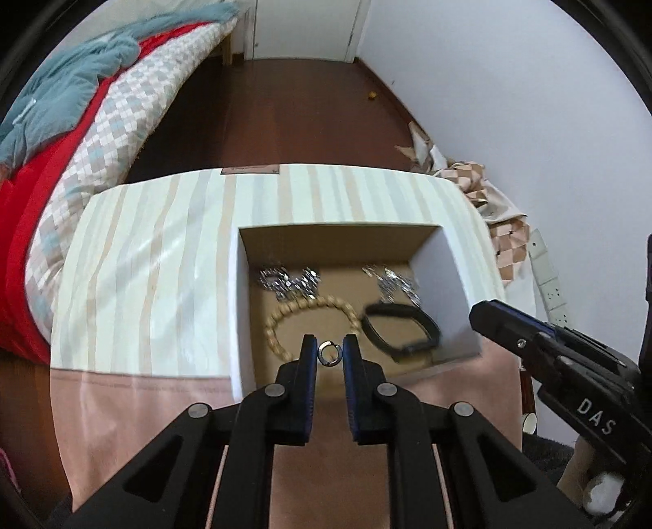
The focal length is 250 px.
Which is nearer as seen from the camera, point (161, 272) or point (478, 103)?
point (161, 272)

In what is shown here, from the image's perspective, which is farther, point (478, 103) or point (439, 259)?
point (478, 103)

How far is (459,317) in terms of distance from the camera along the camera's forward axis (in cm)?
18.6

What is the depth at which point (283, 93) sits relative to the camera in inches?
44.46

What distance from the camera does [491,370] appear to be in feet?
0.744

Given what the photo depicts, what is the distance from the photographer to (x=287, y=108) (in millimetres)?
1056

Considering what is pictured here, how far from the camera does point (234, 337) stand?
5.27 inches

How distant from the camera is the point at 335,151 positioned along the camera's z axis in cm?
96.5

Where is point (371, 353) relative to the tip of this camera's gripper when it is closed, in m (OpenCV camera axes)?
(0.038, 0.034, 0.081)

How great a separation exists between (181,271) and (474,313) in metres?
0.244

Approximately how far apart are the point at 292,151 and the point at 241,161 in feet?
0.685

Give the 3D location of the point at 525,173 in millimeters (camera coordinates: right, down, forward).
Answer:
(645, -335, 574)

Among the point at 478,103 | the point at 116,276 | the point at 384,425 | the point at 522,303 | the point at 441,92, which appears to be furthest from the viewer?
the point at 441,92

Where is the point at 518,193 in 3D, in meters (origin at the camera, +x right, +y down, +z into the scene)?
(0.637, -0.280, 0.626)

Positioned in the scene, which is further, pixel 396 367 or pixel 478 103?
pixel 478 103

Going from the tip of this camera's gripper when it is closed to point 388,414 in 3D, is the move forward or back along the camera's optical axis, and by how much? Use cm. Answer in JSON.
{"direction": "back", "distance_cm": 6.2}

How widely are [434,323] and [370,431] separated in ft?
0.570

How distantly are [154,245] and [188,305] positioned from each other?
0.267 feet

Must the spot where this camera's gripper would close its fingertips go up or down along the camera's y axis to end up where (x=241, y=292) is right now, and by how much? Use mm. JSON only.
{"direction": "up", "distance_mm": 24}

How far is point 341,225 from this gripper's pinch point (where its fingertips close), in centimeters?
8.9

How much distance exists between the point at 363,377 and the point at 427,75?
140.0cm

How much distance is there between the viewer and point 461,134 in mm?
820

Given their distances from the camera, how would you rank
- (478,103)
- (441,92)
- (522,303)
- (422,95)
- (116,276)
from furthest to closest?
(422,95)
(441,92)
(478,103)
(522,303)
(116,276)

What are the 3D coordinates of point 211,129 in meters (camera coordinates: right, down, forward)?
(-0.535, -0.673, 0.909)

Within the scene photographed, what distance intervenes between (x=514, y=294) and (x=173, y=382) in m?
0.823

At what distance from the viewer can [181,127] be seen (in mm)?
893

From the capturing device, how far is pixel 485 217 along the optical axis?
61.7 centimetres
